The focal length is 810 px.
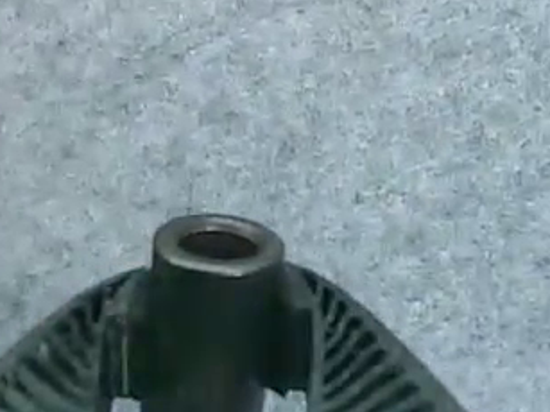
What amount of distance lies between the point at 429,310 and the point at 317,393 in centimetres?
10.3

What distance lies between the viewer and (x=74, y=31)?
23.7 centimetres

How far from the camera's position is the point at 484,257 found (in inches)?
7.88

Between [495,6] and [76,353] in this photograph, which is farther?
[495,6]

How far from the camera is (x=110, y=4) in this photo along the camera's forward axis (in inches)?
9.37

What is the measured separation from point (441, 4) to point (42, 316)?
136 millimetres

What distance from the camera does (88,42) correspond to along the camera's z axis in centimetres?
23.5

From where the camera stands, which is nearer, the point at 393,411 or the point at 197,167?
the point at 393,411

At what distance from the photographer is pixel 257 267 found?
0.114 m

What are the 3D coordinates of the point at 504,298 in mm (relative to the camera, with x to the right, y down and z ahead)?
(56, 22, 196)

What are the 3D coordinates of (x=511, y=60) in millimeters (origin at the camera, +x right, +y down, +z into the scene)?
(64, -40, 215)

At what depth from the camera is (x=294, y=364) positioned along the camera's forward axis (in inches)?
4.63

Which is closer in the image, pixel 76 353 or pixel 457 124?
pixel 76 353

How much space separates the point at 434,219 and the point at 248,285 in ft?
0.335

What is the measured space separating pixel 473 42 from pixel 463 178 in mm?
40

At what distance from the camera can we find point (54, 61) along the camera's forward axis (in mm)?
234

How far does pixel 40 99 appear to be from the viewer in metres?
0.231

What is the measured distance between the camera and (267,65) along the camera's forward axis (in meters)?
0.225

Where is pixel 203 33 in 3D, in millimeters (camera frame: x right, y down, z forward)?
(-21, -50, 230)

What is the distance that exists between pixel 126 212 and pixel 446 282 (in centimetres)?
8.6
